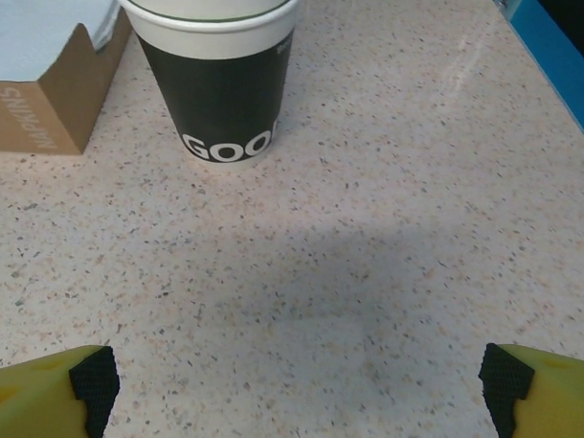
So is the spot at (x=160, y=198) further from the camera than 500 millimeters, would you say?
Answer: no
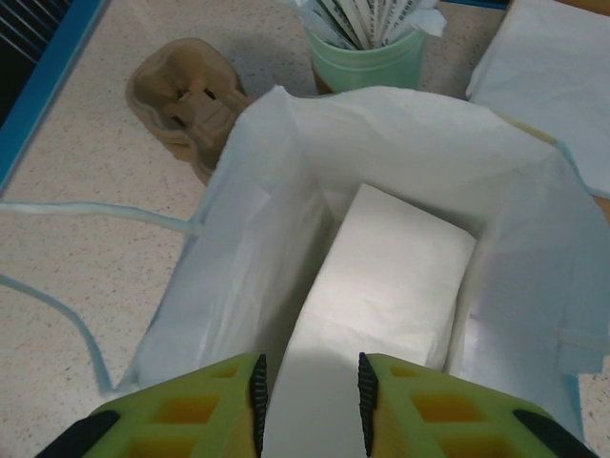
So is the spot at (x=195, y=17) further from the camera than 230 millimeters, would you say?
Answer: yes
